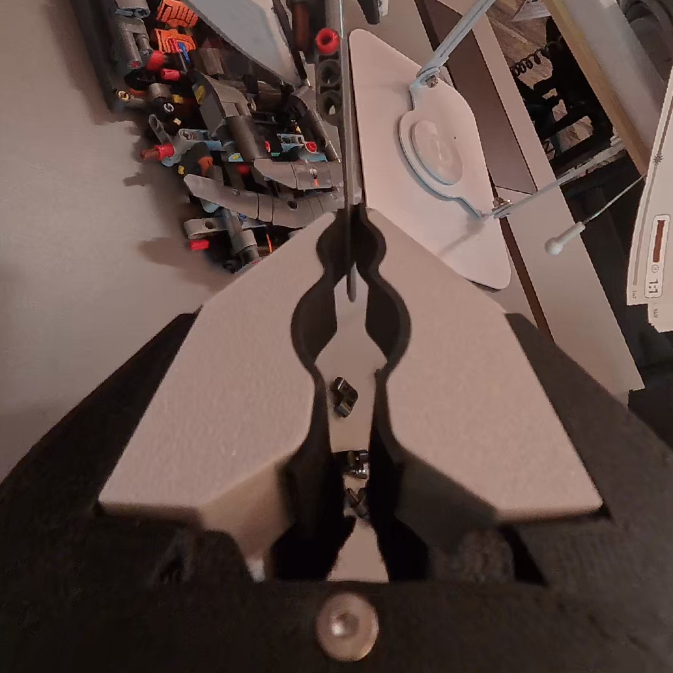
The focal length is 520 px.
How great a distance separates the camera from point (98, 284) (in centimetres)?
23.2

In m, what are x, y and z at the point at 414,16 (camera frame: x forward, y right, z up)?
(0.510, 0.083, 0.346)

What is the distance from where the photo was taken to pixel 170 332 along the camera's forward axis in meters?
0.092

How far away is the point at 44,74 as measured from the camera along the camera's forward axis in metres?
0.241

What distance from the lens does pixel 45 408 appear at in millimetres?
207

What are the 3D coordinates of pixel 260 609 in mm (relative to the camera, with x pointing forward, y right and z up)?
(55, -7, -25)

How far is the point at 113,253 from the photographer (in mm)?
240

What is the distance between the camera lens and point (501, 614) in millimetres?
54

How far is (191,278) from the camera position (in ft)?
0.859

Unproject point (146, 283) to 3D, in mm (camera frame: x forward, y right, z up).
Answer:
(246, -88, 29)

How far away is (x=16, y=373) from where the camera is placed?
0.669 ft

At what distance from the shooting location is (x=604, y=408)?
78 millimetres
